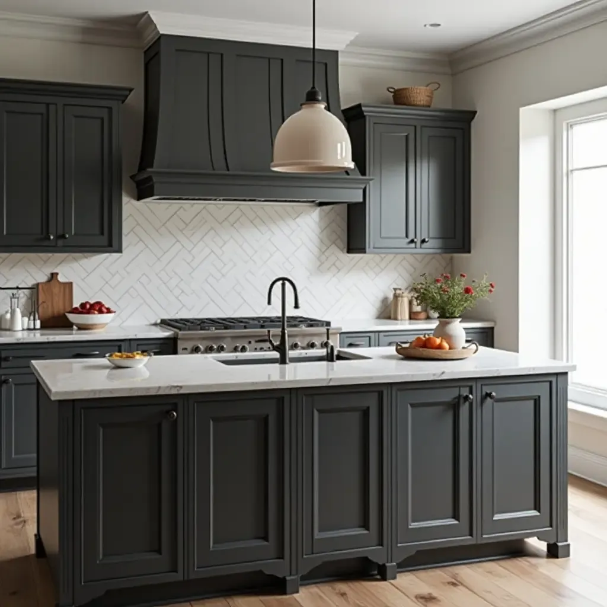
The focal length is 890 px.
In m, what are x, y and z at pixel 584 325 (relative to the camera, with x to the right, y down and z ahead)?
(1.90, 0.15, 6.05)

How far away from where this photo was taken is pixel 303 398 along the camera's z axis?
3689 mm

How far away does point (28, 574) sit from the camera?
3928 millimetres

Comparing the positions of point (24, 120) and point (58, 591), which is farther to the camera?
point (24, 120)

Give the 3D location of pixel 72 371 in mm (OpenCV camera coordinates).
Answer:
(-986, 289, 3799)

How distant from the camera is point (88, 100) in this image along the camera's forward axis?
5633 millimetres

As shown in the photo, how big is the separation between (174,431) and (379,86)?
13.4 feet

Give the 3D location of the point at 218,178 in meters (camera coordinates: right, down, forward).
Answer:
(-0.55, -0.80, 5.71)

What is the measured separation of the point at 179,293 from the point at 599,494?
3.06 metres

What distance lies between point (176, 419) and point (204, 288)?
2.91 metres

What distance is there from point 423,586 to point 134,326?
3048mm

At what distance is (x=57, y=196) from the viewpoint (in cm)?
561

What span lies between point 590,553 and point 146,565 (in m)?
2.10

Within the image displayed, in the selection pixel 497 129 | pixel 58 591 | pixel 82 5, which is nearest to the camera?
pixel 58 591

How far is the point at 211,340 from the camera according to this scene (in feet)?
18.6

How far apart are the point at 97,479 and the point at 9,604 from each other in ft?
2.26

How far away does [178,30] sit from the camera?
573 cm

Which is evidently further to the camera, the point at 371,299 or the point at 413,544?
the point at 371,299

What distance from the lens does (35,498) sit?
5.28 meters

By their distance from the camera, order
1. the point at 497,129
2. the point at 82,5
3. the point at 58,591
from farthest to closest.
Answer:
the point at 497,129
the point at 82,5
the point at 58,591

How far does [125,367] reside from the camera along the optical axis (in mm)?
3834

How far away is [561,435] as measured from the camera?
415 centimetres

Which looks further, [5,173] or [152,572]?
[5,173]
